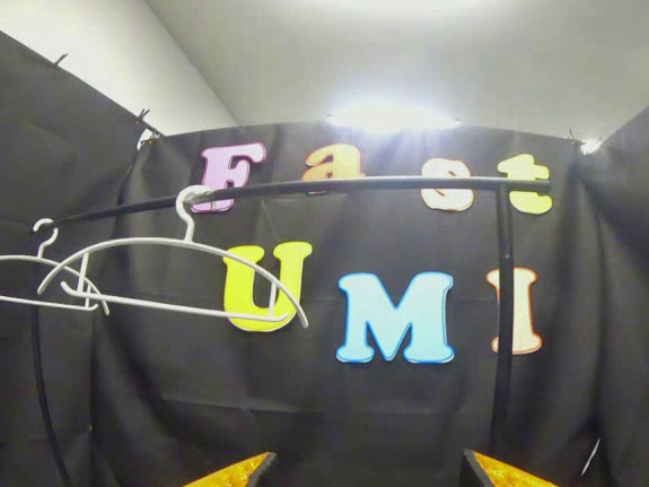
Input: Find the real distance, not the image one, between the spot at (72, 353) and the spot at (373, 36).
Options: 5.3 metres | 2.7 metres | 3.8 metres
Output: 2.7 metres
Input: What's the range from the camera to the spot at (430, 278)?
Options: 1.1 metres | 2.2 metres
Output: 1.1 metres
Input: From the camera's point of view, which is nearer: the spot at (72, 353) or the spot at (264, 120)?
Options: the spot at (264, 120) | the spot at (72, 353)
Output: the spot at (72, 353)
